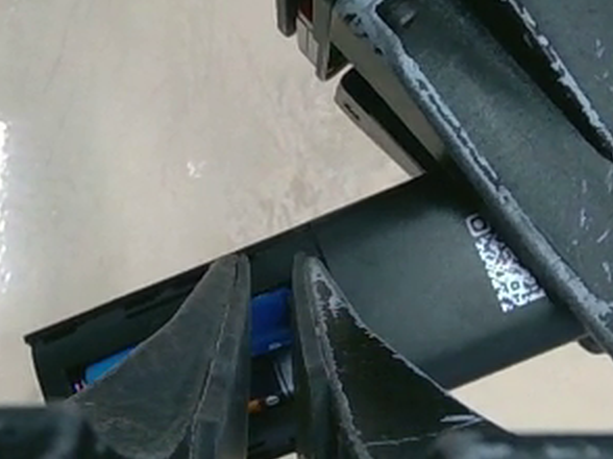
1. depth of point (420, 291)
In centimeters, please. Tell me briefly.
The distance between the lens and point (420, 291) is 14.9 cm.
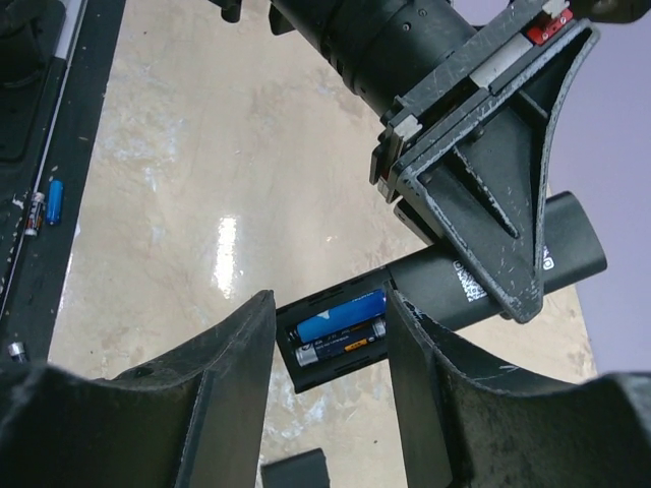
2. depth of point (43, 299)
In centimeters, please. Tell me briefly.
The distance between the lens and point (43, 299) is 33.7 cm.
